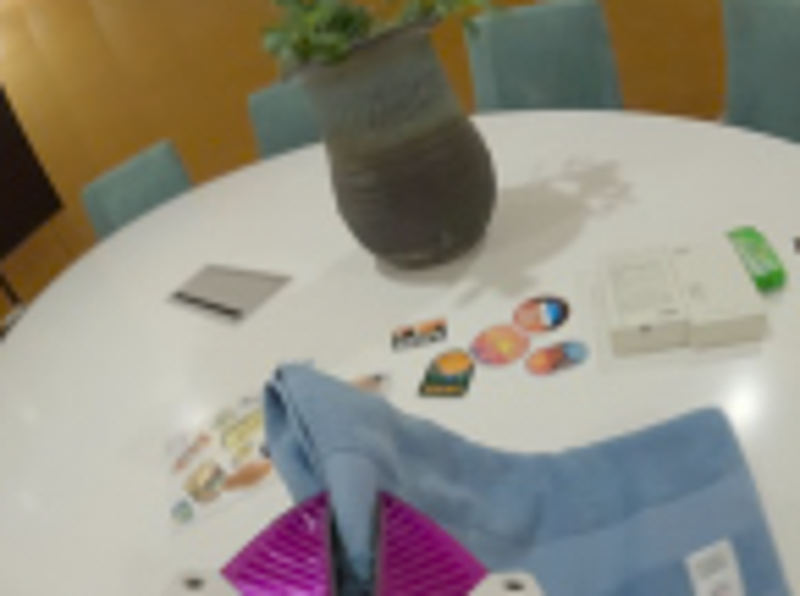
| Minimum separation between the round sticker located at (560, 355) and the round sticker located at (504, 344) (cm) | 1.7 |
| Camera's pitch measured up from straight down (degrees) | 59 |
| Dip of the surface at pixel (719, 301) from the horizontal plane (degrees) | 1 |
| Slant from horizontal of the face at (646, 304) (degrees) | 0 |
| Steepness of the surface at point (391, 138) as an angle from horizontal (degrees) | 81 |
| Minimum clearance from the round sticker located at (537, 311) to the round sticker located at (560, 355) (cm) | 3.0 |
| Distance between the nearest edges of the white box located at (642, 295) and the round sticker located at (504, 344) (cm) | 7.8 |
